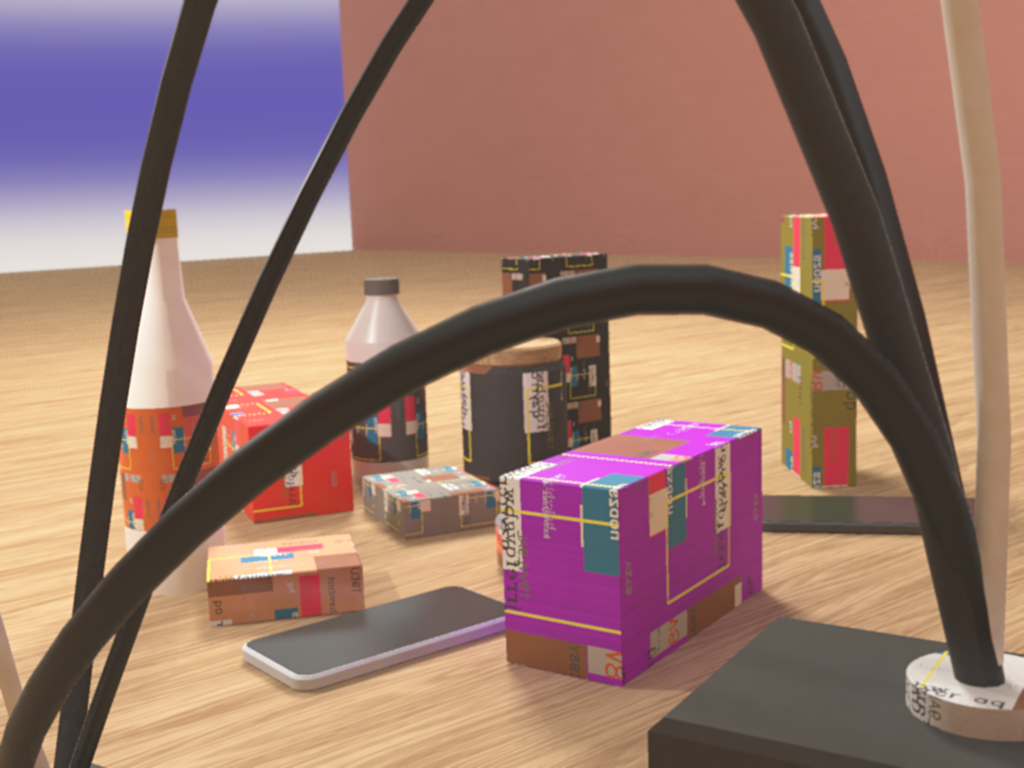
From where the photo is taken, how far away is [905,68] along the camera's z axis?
11.905 ft

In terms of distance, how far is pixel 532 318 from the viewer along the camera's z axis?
168 mm

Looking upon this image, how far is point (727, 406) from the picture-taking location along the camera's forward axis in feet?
4.35

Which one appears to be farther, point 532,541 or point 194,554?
point 194,554

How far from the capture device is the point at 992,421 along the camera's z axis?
0.608 ft

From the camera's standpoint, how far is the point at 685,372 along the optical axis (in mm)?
1585

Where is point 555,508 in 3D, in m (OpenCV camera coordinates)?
(0.021, 0.059, 0.589)

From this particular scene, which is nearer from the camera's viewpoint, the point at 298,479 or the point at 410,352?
the point at 410,352

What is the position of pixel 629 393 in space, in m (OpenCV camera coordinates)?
(0.137, 0.011, 1.436)

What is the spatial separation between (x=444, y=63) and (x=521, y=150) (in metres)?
0.62

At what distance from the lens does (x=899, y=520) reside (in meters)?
0.82

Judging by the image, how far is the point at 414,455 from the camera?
3.413 feet

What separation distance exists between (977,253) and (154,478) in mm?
627

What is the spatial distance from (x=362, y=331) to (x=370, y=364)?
2.827 ft

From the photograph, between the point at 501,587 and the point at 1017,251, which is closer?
the point at 501,587

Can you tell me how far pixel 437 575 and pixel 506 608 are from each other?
6.27 inches

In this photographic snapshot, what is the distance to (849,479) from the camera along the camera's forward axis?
0.95 m
